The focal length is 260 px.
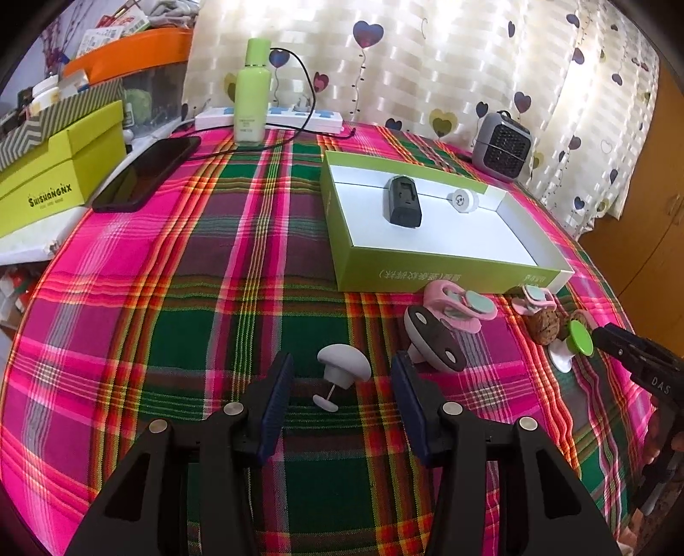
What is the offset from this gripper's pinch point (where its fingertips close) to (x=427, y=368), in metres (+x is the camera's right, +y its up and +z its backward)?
(0.048, -0.009, -0.008)

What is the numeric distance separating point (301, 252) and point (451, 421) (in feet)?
0.463

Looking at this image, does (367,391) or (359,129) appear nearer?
(367,391)

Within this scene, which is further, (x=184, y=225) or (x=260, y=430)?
(x=184, y=225)

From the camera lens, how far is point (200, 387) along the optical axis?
10.8 centimetres

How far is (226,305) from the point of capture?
0.464 ft

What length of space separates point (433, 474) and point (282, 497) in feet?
0.232

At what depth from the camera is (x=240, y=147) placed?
0.293 meters

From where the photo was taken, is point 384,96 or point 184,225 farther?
point 384,96

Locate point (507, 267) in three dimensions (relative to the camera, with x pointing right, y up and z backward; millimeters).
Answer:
(122, 17, -166)

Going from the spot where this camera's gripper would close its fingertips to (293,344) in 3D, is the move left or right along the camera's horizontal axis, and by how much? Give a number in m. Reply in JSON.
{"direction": "left", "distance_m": 0.025}

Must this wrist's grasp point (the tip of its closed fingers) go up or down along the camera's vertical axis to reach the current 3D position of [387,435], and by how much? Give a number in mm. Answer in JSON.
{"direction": "down", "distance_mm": 34}

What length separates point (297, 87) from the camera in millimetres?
441

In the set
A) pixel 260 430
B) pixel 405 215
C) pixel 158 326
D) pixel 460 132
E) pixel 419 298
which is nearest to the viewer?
pixel 260 430

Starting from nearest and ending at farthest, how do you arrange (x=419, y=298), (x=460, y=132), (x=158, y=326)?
(x=158, y=326), (x=419, y=298), (x=460, y=132)

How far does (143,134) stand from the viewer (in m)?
0.319

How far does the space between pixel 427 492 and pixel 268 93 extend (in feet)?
1.346

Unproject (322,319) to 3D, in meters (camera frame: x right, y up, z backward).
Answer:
(-0.011, -0.016, -0.147)

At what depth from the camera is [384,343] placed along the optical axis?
14.5cm

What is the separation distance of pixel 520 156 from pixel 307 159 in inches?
16.63

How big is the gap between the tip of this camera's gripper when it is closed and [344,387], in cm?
2.0

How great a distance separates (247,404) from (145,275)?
0.423 ft

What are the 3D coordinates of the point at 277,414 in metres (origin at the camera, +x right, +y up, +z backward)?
(-0.022, -0.043, -0.082)

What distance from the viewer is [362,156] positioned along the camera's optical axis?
23.5 centimetres

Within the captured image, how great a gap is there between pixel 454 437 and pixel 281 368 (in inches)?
2.72

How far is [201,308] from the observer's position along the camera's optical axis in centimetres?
13.6

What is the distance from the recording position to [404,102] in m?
0.468
